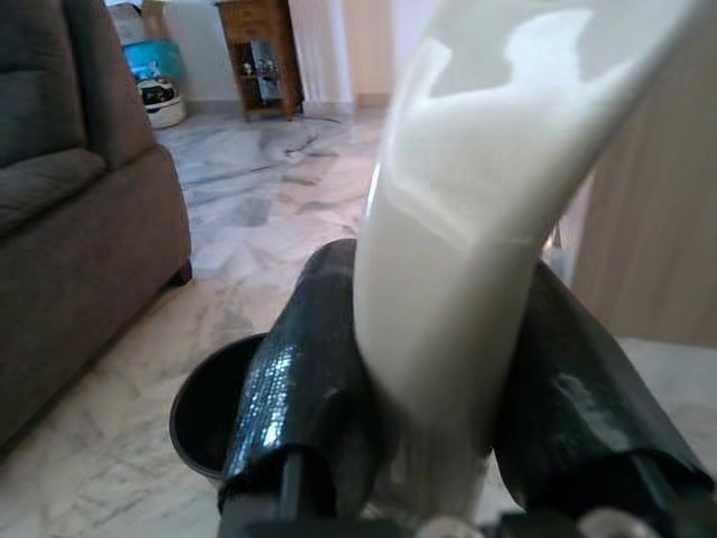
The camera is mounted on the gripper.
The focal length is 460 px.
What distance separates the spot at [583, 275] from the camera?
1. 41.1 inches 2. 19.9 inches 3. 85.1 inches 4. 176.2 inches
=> 1
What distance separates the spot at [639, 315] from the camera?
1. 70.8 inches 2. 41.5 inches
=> 2
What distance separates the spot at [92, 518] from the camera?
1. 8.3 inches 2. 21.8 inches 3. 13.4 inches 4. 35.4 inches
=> 4
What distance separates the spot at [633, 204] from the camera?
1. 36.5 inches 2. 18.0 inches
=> 1
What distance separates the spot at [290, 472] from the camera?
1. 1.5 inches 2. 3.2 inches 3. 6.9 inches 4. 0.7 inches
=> 2
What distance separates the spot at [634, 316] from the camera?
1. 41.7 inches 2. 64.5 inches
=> 1
